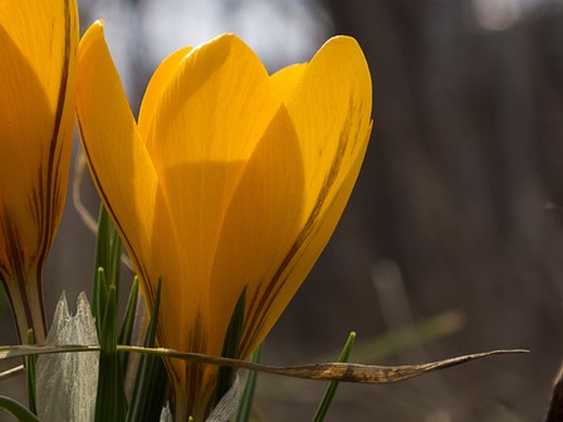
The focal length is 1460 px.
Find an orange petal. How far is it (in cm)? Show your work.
Pixel: (122, 163)
Opposite edges: (84, 35), (170, 314)
Size in the image = sqrt((170 - 84)^2 + (314 - 35)^2) = 292 px
Actual size: about 3.0 cm
Depth = focal length * actual size / size in the image = 1460 * 3.0 / 292 = 15.0 cm
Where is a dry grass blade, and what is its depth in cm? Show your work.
Pixel: (337, 369)
Opposite edges: (130, 347), (525, 351)
Size in the image = sqrt((525 - 130)^2 + (351 - 347)^2) = 395 px
Actual size: about 4.2 cm
Depth = focal length * actual size / size in the image = 1460 * 4.2 / 395 = 15.5 cm
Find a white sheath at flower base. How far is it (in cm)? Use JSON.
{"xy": [69, 382], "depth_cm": 15.6}
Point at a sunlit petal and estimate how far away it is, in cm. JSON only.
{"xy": [34, 84], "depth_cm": 15.2}
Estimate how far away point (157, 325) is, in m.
0.158
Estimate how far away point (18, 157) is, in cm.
15.6
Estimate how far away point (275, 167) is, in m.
0.150
